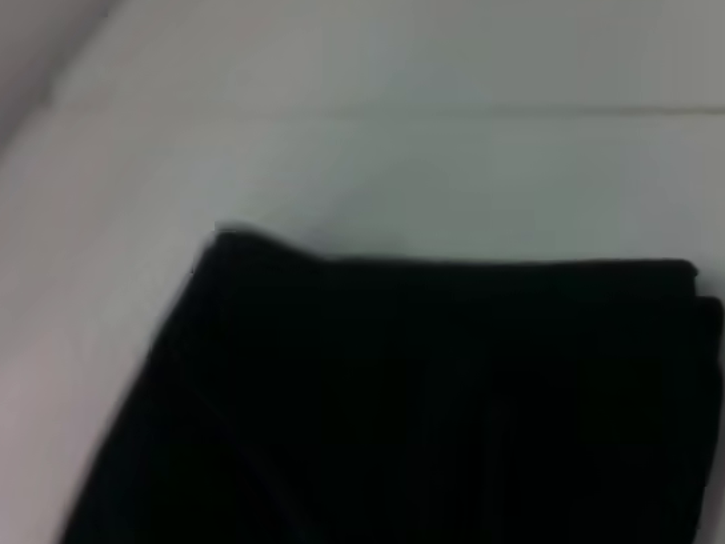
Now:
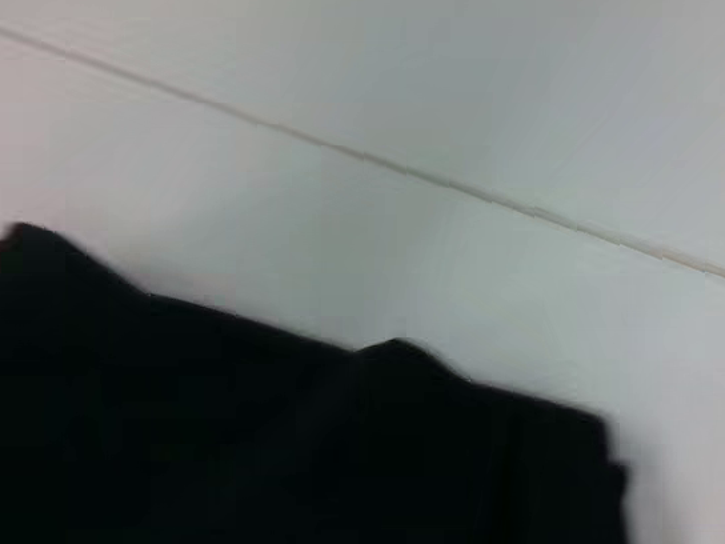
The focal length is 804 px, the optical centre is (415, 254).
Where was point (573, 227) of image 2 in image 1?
[668, 106]
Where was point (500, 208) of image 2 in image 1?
[601, 113]
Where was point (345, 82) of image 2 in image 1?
[460, 54]
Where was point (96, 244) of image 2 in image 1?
[302, 241]
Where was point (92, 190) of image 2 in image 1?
[292, 203]
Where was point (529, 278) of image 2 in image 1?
[634, 162]
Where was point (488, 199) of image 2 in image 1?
[590, 108]
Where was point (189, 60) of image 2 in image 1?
[342, 83]
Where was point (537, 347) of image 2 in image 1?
[648, 217]
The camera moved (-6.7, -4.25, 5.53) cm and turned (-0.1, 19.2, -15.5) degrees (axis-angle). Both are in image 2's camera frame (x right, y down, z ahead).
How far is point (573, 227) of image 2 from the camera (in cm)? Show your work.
Match in image 1: (668, 106)
Lens distortion: small
Corrected for the turn = (668, 106) rotated by (0.1, -19.2, 15.5) degrees = (422, 146)
Disparity in x = 422 − 573 = -151 px
Pixels from centre = 422 − 415 = 7 px
Depth = (focal length × move right − pixels from centre × move ahead) ÷ disparity = (804 × (-6.7) − 7 × 5.53) ÷ (-151) = (-5386.8 − 38.71) ÷ (-151) = -5425.51 ÷ (-151) = 35.9 cm
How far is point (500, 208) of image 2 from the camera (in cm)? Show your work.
Match in image 1: (601, 113)
Lens distortion: small
Corrected for the turn = (601, 113) rotated by (0.1, -19.2, 15.5) degrees = (362, 133)
Disparity in x = 362 − 500 = -138 px
Pixels from centre = 362 − 415 = -53 px
Depth = (focal length × move right − pixels from centre × move ahead) ÷ disparity = (804 × (-6.7) − (-53) × 5.53) ÷ (-138) = (-5386.8 − (-293.09)) ÷ (-138) = -5093.71 ÷ (-138) = 36.9 cm
